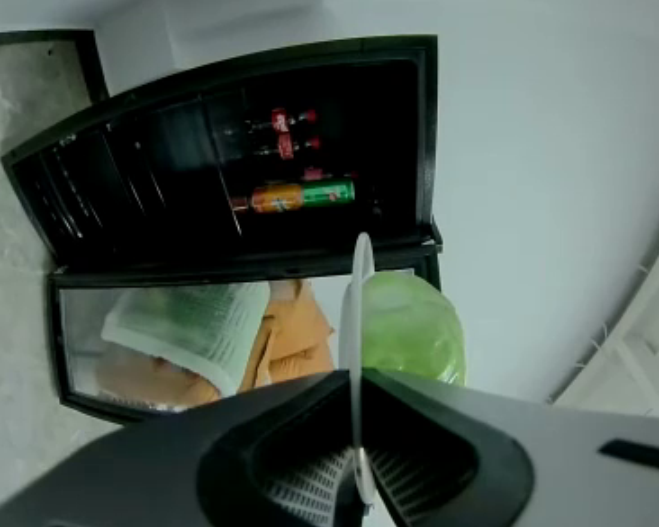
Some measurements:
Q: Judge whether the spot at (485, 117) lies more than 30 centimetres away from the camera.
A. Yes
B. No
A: A
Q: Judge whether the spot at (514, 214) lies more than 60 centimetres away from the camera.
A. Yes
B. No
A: A
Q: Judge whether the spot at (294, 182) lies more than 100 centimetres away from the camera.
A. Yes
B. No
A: B
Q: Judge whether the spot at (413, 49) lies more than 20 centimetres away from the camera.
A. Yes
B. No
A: A
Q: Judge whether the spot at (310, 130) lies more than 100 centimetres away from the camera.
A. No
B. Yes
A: A
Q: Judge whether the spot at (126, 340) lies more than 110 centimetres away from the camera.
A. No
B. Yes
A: A
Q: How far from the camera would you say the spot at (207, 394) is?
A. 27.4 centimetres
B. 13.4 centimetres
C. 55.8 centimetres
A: C
